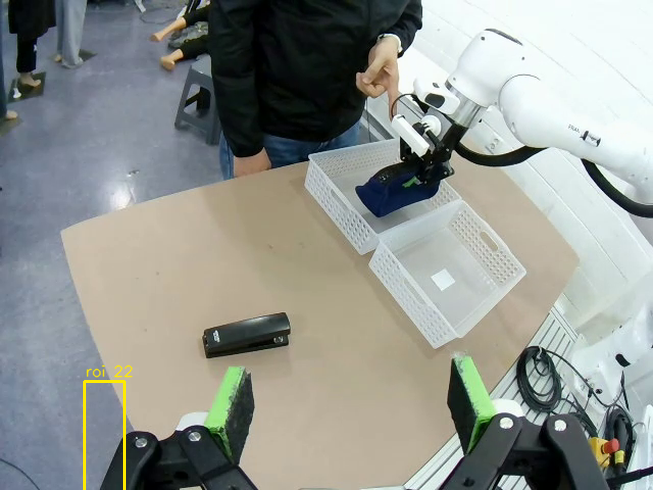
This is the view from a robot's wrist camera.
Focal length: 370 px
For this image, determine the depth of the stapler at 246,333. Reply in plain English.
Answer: Along the camera's viewing axis, the stapler at 246,333 is 465 millimeters out.
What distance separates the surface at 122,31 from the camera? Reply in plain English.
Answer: Along the camera's viewing axis, the surface at 122,31 is 2527 millimeters out.
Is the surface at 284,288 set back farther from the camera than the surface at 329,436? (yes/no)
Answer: Yes.
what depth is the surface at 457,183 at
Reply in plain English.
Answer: The surface at 457,183 is at a depth of 956 millimeters.
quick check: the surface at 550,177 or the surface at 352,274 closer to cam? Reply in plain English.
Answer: Between the surface at 550,177 and the surface at 352,274, the one that comes first in depth is the surface at 352,274.
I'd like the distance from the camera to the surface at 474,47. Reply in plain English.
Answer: From where the picture was taken, the surface at 474,47 is about 491 millimeters away.
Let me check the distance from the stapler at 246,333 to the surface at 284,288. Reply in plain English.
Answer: The vector from the stapler at 246,333 to the surface at 284,288 has a length of 127 millimeters.
